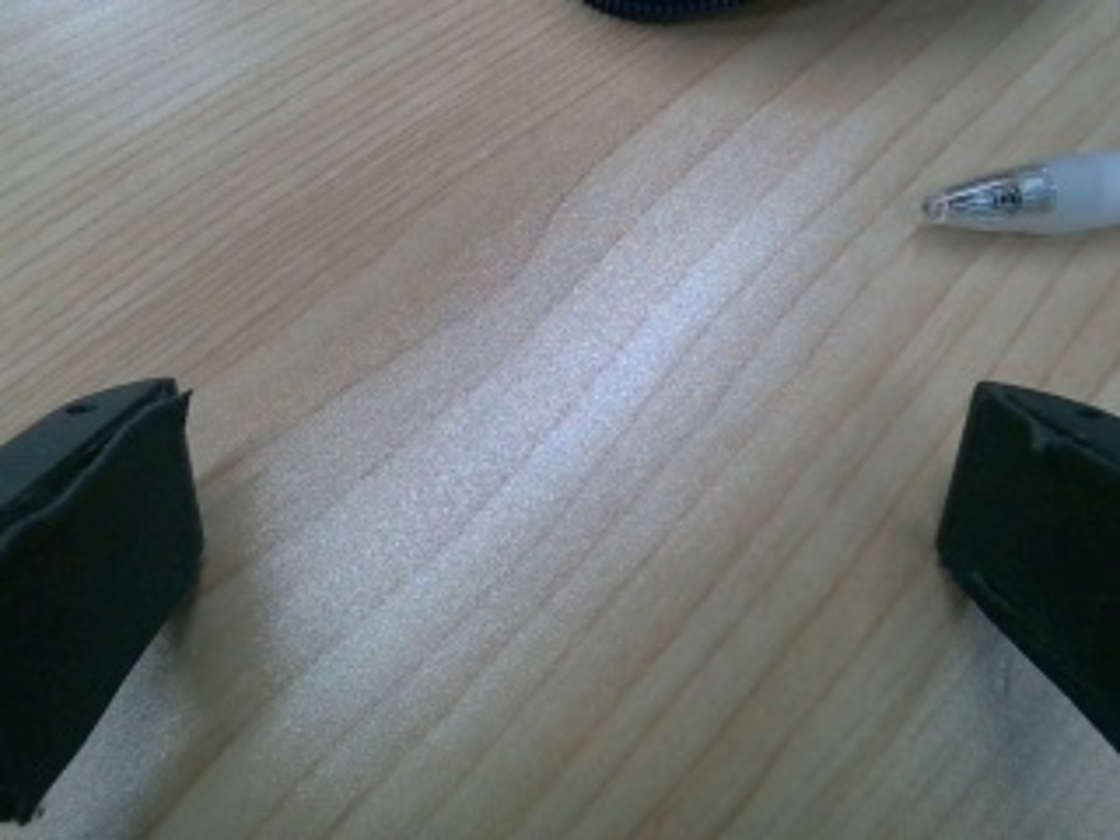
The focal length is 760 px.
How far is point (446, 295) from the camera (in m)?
0.110
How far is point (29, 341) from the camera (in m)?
0.106
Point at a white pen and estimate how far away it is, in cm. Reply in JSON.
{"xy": [1069, 194], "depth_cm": 10.8}
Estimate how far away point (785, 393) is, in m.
0.105
